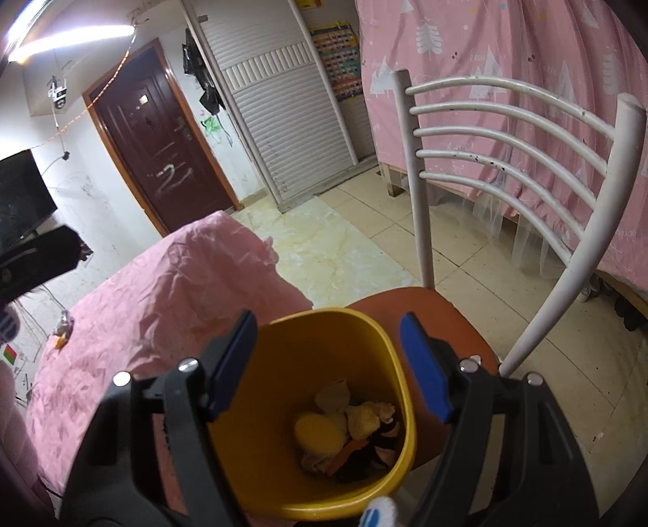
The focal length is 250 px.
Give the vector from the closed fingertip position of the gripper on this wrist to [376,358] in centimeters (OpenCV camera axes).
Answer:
(6.0, 9.5, 16.8)

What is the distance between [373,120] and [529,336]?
4.507 ft

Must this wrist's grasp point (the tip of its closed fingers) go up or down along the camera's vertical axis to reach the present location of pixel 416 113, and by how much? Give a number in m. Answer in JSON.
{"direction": "up", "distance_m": 0.252}

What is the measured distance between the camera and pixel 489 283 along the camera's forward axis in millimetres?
893

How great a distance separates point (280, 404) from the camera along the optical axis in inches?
13.26

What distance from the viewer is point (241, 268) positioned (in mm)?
323

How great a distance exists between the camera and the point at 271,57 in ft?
4.31

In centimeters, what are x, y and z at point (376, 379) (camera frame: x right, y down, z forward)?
(7.3, 18.9, 34.3)

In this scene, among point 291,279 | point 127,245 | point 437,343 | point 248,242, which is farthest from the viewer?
point 127,245

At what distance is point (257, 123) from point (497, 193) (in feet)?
5.58

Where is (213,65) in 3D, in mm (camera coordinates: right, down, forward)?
(-776, -1285, 1181)

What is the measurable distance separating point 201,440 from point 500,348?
95.6 cm

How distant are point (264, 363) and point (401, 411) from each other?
214mm

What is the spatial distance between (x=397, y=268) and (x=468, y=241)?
0.39 m

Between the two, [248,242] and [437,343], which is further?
[248,242]

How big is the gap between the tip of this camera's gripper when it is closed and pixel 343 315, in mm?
142

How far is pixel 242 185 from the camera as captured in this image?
2305mm

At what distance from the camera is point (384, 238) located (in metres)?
1.35

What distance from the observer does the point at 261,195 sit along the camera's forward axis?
2406 millimetres

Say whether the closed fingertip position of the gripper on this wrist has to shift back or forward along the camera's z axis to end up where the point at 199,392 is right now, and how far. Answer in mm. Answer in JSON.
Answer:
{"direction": "back", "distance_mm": 67}

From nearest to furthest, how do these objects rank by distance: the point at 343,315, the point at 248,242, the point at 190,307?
1. the point at 190,307
2. the point at 343,315
3. the point at 248,242

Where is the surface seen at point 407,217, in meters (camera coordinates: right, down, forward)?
(0.467, -0.222, 1.410)

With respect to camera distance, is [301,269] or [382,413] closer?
[382,413]

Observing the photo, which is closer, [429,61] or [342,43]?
[429,61]

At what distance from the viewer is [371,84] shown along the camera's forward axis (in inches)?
44.86

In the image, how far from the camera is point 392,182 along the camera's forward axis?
1.54m

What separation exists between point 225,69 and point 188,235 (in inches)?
64.66
